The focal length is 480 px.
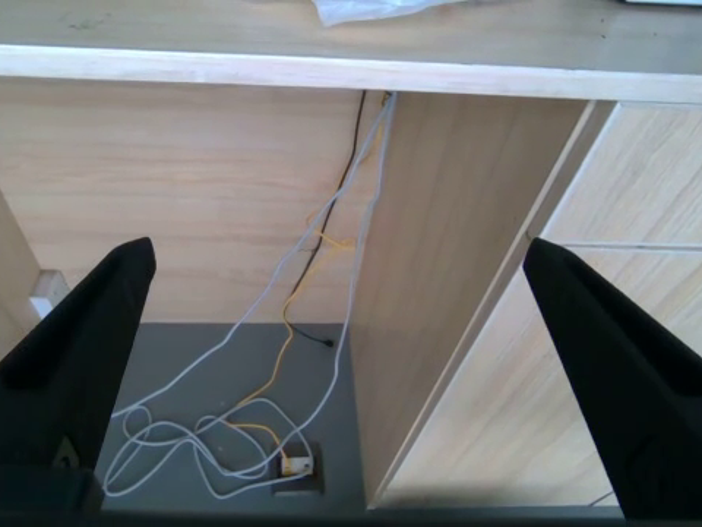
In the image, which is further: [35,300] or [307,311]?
[307,311]

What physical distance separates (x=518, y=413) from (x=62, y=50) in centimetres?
60.3

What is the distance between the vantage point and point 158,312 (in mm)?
1203

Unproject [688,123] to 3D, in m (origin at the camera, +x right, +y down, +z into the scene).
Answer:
(0.203, -0.084, 0.318)

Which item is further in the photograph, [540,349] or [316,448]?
[316,448]

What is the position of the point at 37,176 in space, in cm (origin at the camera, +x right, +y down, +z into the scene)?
(-59.1, -16.4, 88.4)

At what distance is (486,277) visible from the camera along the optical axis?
1.590ft

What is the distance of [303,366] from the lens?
3.903ft

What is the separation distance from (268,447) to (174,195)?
1.883 feet

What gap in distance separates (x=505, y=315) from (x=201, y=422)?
32.80 inches

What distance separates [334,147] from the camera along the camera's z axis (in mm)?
893

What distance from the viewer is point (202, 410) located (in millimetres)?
1093

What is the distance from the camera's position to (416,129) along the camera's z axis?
2.369ft

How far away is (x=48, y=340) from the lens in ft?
0.270

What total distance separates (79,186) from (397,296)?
637 millimetres

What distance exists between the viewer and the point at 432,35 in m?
0.298

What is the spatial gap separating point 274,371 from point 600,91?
1.009m

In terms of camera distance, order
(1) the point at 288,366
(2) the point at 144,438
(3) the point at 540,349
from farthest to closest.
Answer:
(1) the point at 288,366 > (2) the point at 144,438 > (3) the point at 540,349

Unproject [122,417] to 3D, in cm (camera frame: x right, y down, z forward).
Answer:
(-52.0, 35.2, 107.3)

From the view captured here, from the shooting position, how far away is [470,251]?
52.5 centimetres

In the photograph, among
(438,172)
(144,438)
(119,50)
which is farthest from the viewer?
(144,438)

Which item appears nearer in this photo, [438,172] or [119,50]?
[119,50]

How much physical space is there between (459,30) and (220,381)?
3.306 ft
